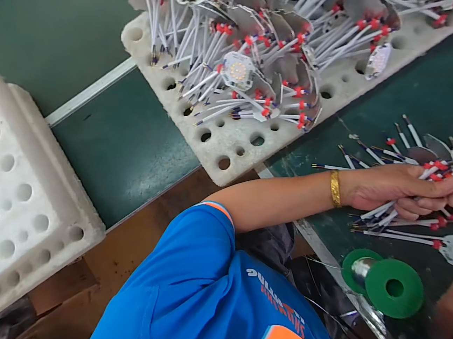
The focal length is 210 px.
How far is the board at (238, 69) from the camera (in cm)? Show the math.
Edge pixels: (238, 52), (238, 89)
Physical span ≈ 5.1 cm
Span in the image = 89 - 52 = 37 px
Distance = focal length × physical span / span in the image = 210 × 5.1 / 37 = 28.9 cm
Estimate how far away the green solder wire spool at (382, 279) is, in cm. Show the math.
Edge pixels: (349, 252), (420, 308)
Physical span ≈ 12.9 cm
Span in the image = √((420 - 349)² + (308 - 252)²) = 90 px
Distance = focal length × physical span / span in the image = 210 × 12.9 / 90 = 30.1 cm
